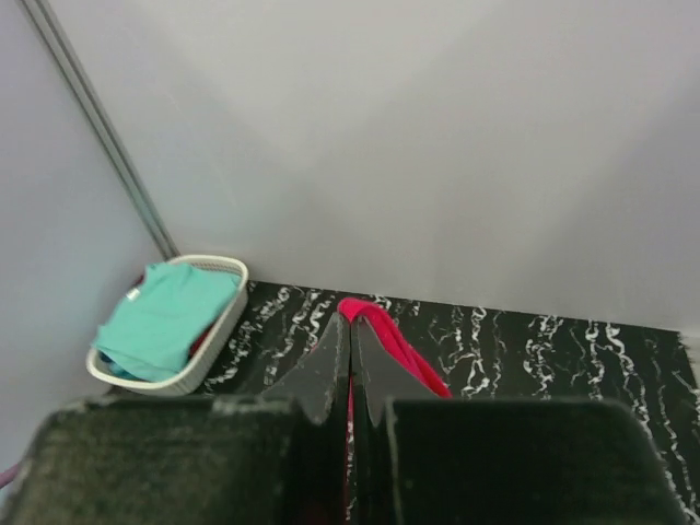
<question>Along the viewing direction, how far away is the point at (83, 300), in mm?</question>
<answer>About 860mm</answer>
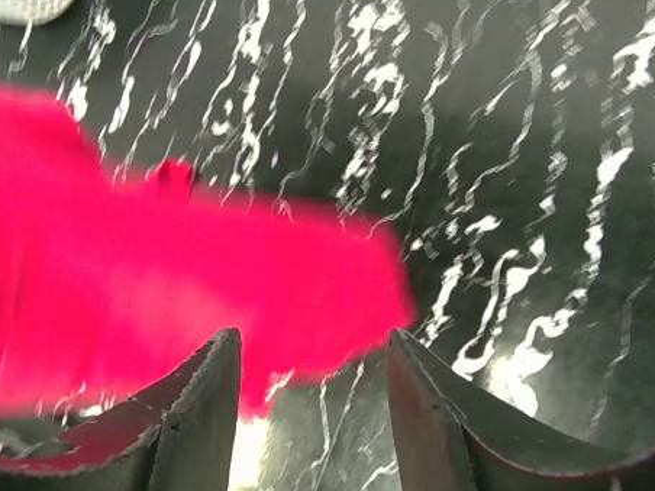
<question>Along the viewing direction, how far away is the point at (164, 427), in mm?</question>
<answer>About 82mm</answer>
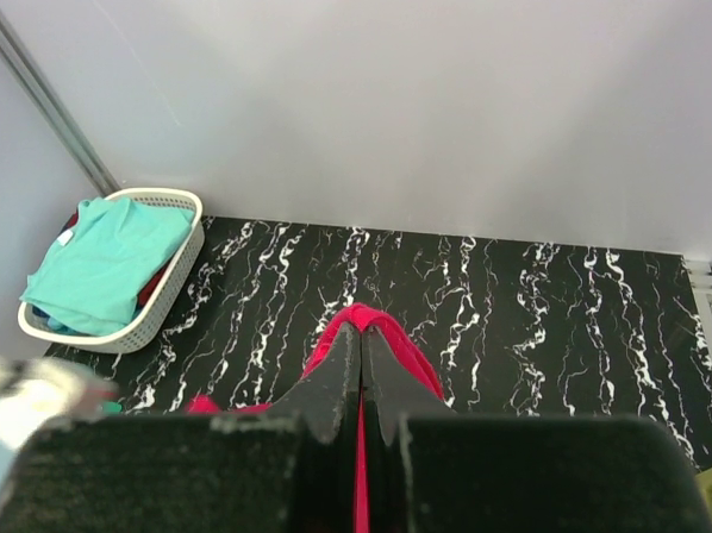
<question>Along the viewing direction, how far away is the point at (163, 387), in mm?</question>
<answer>About 770mm</answer>
